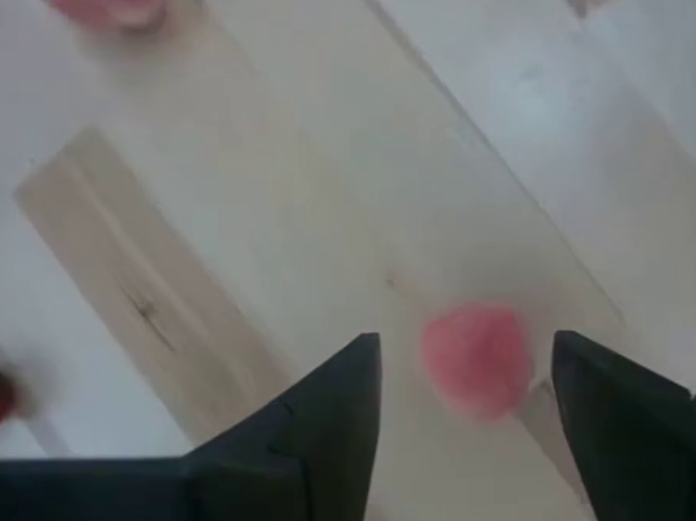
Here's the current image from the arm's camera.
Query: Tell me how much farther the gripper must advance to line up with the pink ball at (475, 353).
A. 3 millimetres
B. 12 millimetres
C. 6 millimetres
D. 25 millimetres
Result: D. 25 millimetres
